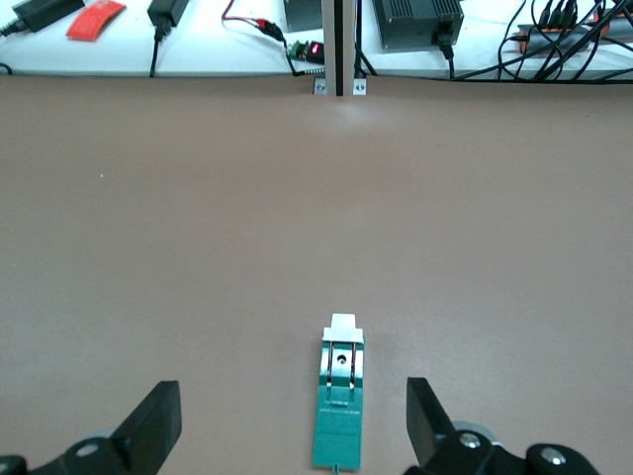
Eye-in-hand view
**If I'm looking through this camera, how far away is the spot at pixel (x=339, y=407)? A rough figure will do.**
35 cm

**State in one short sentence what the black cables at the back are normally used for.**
They carry power or signals between electrical devices.

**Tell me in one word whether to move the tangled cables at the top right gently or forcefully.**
Gently

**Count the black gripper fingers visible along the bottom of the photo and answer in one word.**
Two

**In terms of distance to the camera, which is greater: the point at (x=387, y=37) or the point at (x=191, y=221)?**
the point at (x=387, y=37)

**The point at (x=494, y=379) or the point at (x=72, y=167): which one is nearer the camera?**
the point at (x=494, y=379)

